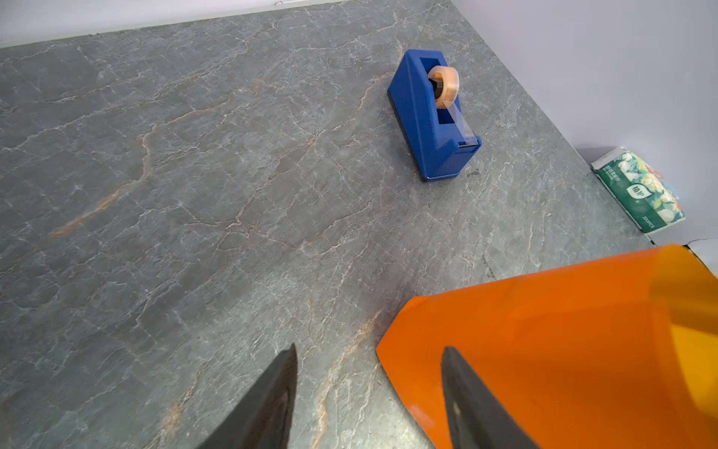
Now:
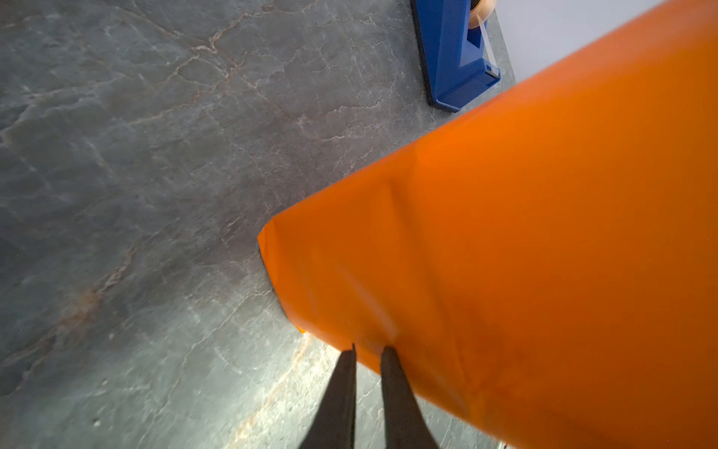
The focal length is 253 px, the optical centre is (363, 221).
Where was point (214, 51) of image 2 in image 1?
[239, 223]
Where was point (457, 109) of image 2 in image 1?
[454, 174]
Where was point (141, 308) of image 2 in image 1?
[203, 413]
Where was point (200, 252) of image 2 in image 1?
[237, 367]
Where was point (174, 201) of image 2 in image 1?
[220, 334]
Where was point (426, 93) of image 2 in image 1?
[419, 173]
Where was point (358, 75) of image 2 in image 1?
[348, 189]
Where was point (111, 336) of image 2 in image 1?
[187, 434]
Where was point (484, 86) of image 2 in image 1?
[469, 153]
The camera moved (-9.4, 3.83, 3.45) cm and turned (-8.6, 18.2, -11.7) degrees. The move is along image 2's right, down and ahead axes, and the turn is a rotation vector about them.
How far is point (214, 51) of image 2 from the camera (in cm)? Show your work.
Same point in image 1: (239, 223)
Lens distortion: small, but non-square pixels can throw off triangulation
Depth ≈ 16.3 cm
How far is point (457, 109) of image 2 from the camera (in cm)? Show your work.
Same point in image 1: (454, 174)
Lens distortion: small, but non-square pixels can throw off triangulation
Depth ≈ 33.0 cm
